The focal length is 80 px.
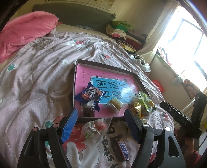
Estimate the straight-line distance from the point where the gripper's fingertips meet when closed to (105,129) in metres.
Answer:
0.048

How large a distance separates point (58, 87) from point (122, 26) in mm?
1816

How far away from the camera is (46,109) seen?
0.148 m

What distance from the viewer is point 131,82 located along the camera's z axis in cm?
36.7

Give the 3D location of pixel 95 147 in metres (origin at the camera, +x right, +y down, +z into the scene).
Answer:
(-0.013, 0.128, 0.139)

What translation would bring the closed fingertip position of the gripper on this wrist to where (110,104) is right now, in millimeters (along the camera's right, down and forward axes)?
(24, 7, 76)

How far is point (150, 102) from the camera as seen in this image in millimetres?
248

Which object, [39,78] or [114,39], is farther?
[114,39]

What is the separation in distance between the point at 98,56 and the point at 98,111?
35.8cm

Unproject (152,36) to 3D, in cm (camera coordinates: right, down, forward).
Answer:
(113.6, -117.8, 123.2)

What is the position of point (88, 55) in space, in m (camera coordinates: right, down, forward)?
(-0.072, -0.184, 0.410)

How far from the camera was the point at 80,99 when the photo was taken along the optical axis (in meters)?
0.195

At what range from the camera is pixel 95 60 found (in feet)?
1.325

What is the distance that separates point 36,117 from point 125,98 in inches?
10.67

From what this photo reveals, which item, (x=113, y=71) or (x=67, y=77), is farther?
(x=113, y=71)

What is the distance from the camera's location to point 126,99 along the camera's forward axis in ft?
0.898

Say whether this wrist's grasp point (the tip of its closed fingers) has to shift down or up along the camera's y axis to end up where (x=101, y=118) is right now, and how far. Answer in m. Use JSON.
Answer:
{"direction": "down", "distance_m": 0.028}

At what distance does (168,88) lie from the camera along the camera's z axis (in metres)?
1.173

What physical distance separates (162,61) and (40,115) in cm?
198.6

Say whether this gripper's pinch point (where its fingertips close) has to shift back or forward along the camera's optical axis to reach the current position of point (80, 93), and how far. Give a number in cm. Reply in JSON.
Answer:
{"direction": "forward", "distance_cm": 6.5}

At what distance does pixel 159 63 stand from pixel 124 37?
94.9cm

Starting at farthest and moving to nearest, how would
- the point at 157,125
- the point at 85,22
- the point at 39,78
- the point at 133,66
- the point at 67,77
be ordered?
the point at 85,22
the point at 133,66
the point at 157,125
the point at 67,77
the point at 39,78

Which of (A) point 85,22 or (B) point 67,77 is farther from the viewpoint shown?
(A) point 85,22

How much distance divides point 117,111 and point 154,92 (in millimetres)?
341

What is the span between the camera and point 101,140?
0.513 feet

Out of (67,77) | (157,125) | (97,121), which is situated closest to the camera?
(97,121)

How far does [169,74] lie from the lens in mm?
1166
